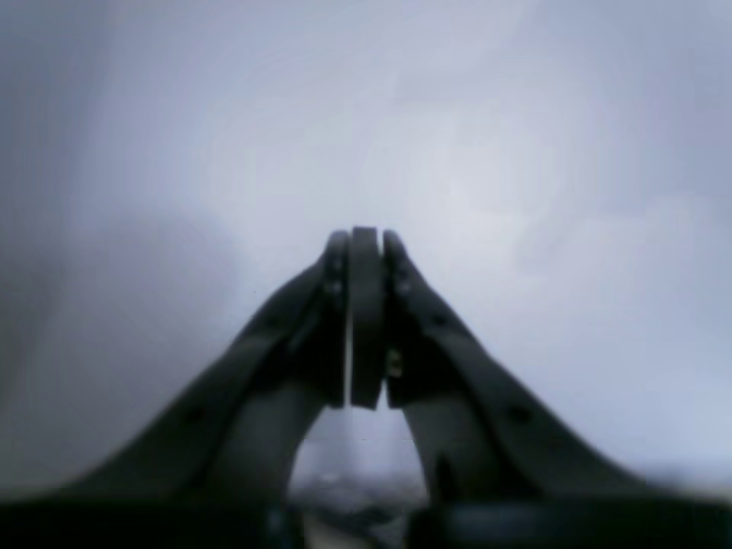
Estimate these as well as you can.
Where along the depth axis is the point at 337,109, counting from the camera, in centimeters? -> 17.9 cm
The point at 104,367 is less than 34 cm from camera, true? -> yes
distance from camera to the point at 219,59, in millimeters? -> 187 mm
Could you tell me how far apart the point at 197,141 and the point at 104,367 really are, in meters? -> 0.105 m
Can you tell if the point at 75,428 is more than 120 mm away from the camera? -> yes
